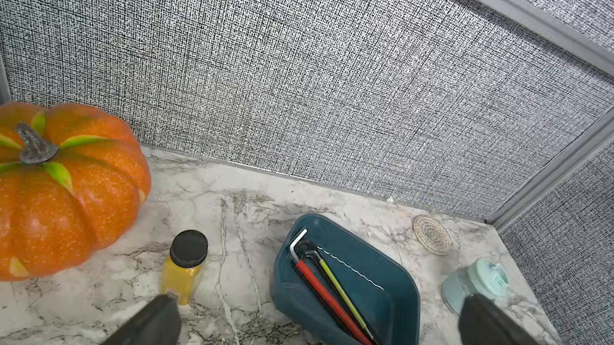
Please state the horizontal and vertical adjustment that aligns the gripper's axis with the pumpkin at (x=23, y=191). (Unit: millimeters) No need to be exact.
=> 303 millimetres to the left; 96 millimetres down
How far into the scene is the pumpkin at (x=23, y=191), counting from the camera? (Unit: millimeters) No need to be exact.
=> 308 millimetres
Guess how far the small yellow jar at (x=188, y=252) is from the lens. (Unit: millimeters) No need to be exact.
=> 358 millimetres
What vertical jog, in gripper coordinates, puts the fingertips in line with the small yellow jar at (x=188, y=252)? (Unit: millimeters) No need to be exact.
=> 187 millimetres down
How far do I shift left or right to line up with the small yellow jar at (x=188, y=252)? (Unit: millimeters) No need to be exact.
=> 151 millimetres to the left
